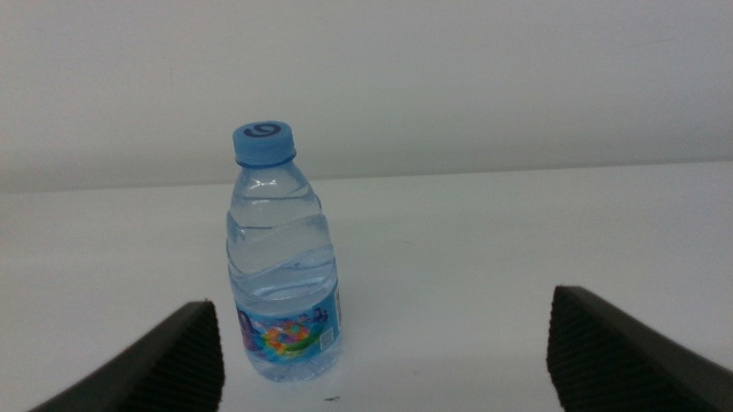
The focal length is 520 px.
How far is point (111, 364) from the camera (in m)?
0.094
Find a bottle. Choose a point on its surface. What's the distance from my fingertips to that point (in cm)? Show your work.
Where the fingertips would meet: at (390, 348), depth: about 11.9 cm
Bottle: at (283, 279), depth: about 29.2 cm
Ahead = object depth - fingertip depth = 29.2 - 11.9 = 17.3 cm
Right of the fingertips: about -5.0 cm
Down from the fingertips: about 0.8 cm
Total distance = sqrt(ahead^2 + right^2 + down^2) = sqrt(17.3^2 + (-5.0)^2 + 0.8^2) = 18.0 cm
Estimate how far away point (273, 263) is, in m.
0.289
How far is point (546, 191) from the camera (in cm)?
54.5
